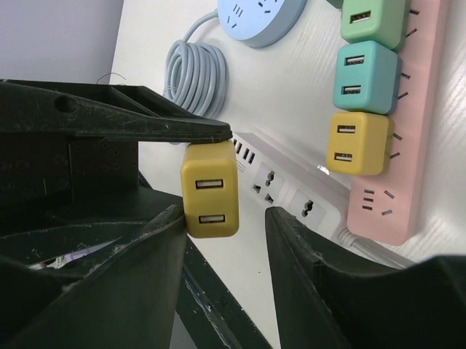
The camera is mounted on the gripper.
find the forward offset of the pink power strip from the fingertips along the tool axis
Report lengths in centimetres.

3.7 centimetres

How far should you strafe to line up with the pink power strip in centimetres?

right: 11.4 centimetres

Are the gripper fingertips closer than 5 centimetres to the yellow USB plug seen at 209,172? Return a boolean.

true

